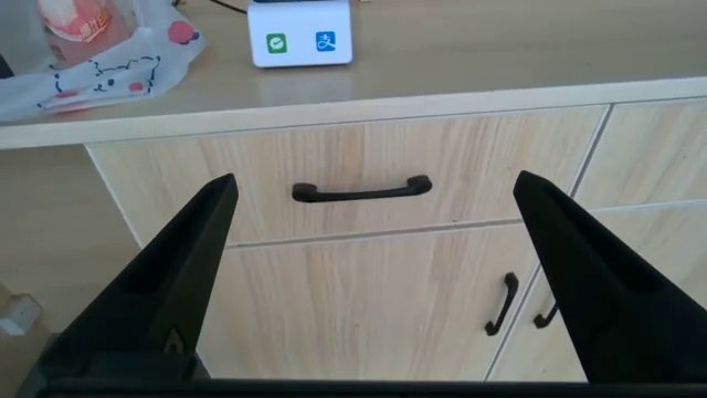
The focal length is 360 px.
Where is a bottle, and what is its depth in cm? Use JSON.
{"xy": [86, 28], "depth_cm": 30.4}
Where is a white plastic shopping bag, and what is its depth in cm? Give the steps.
Location: (130, 73)
Endpoints: (32, 115), (188, 23)
Size in the image = sqrt((188 - 32)^2 + (115 - 23)^2) = 181 px
True size: about 15.9 cm
Depth = focal length * true size / size in the image = 360 * 15.9 / 181 = 31.6 cm
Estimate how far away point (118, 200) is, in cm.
32.4
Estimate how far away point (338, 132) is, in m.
0.314
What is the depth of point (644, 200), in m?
0.459
